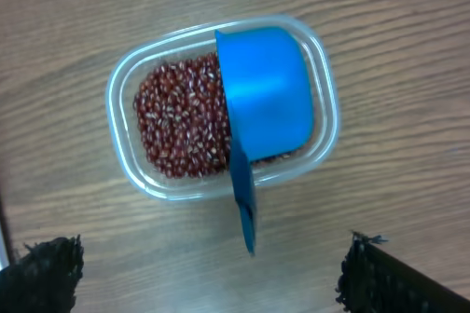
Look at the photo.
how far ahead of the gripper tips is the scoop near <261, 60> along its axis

approx. 10.2 cm

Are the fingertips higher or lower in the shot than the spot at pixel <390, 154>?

lower

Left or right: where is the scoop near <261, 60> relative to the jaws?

right

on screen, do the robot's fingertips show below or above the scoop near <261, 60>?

below

